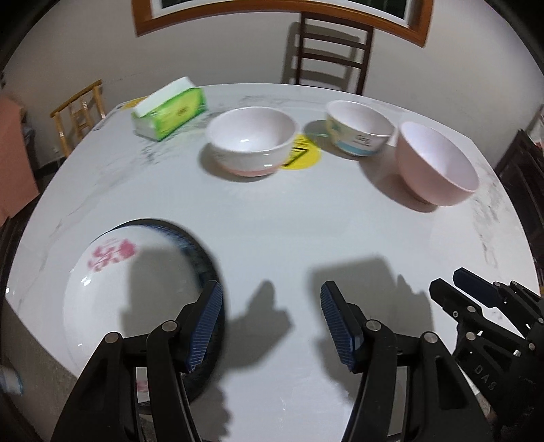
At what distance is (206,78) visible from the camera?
863 mm

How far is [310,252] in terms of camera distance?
0.216 meters

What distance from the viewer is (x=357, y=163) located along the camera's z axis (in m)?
0.295

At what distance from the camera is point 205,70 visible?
82.5cm

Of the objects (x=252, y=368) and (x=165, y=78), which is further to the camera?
(x=165, y=78)

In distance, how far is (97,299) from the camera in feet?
0.557

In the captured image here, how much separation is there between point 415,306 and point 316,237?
0.143 metres

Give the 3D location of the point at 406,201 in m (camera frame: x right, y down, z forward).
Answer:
(0.199, -0.044, 0.258)

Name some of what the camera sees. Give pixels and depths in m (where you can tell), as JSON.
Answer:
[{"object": "wooden rack", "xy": [79, 108]}, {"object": "yellow sticker", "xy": [303, 154], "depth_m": 0.299}, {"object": "printed bowl", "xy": [359, 127]}, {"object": "pink flower", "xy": [125, 249], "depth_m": 0.183}, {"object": "dark chair", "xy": [333, 58], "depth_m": 0.684}, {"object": "green tissue pack", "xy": [169, 110], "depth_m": 0.303}]

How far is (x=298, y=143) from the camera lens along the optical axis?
315mm

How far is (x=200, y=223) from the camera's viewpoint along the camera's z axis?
0.763 ft

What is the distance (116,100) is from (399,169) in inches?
59.81

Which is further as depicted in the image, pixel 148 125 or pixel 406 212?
pixel 148 125

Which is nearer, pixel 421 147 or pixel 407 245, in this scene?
pixel 407 245

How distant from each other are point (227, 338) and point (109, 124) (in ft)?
2.052

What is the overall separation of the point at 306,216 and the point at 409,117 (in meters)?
0.496

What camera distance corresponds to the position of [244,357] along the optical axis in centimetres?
16.0

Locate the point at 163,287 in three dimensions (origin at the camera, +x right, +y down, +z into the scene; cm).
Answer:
(-10.7, 5.6, 18.3)
